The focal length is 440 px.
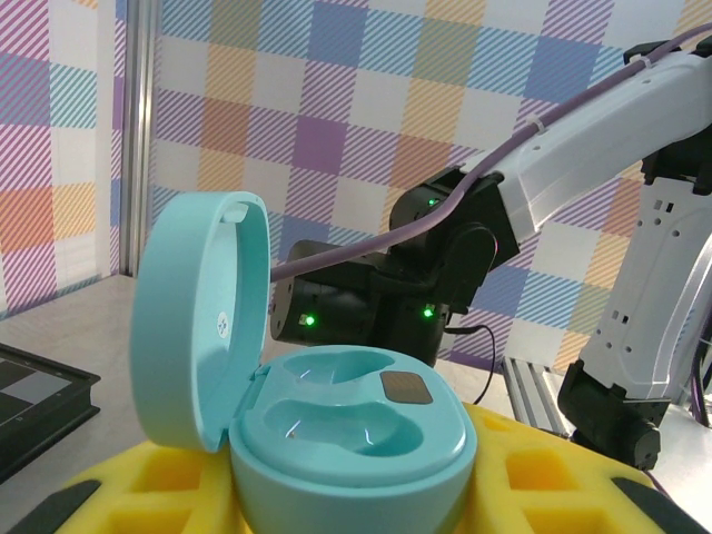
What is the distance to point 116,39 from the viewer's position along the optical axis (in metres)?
0.719

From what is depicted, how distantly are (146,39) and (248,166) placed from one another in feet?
0.885

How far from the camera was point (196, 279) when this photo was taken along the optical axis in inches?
2.48

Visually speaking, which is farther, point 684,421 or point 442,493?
point 684,421

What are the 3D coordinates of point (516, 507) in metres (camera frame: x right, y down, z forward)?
(0.023, 0.034, 0.061)

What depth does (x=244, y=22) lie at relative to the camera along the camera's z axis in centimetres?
72.4

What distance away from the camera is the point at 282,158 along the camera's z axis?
2.535ft

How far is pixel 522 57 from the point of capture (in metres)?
0.660

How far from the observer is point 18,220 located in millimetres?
619

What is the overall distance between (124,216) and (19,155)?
23.9 centimetres

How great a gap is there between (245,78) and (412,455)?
31.18 inches

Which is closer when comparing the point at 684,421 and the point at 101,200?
the point at 684,421

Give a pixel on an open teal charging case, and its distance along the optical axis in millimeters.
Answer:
(350, 427), 78 millimeters

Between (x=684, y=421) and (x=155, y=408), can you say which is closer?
(x=155, y=408)

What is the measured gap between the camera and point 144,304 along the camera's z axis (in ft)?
0.204

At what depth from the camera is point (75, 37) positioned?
0.642 metres

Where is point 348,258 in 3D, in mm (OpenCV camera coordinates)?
(-1, -6, 277)

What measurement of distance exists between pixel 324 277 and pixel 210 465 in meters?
0.211
